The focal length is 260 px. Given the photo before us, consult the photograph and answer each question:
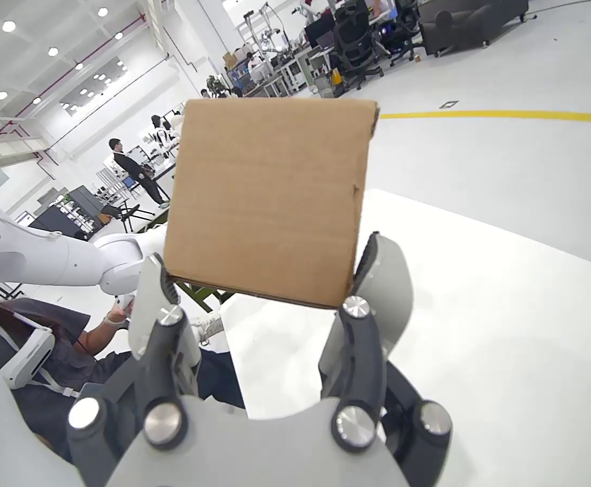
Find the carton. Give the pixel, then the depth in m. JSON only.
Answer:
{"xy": [267, 196], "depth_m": 0.099}

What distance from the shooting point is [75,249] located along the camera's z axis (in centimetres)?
39.3

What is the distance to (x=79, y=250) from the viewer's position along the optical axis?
40.0 centimetres

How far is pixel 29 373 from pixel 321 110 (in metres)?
0.883

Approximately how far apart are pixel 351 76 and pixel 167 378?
13.761 ft

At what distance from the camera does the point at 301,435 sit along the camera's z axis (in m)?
0.056

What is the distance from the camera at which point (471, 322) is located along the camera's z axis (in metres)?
0.409

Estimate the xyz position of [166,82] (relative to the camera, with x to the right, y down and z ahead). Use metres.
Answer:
(-3.008, -3.760, 5.588)

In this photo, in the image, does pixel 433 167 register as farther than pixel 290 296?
Yes

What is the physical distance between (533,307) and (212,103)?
0.493 meters

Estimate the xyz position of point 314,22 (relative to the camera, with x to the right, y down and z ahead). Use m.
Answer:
(0.271, -3.102, 3.516)

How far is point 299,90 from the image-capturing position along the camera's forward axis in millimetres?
5115

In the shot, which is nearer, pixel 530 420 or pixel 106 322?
pixel 530 420

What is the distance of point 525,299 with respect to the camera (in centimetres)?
39.0

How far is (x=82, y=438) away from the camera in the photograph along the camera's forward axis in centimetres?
5.6

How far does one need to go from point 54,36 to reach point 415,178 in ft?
21.432

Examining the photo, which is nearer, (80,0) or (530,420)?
(530,420)

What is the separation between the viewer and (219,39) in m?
5.105
